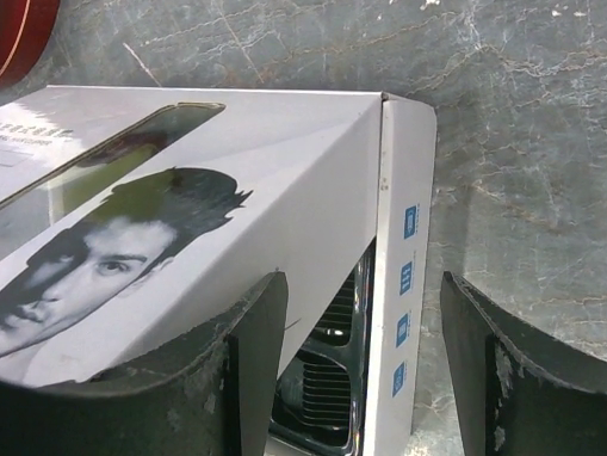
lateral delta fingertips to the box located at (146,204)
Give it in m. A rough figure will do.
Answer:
left 0.07
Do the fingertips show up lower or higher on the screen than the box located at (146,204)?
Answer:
lower
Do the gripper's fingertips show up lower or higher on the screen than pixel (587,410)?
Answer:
higher
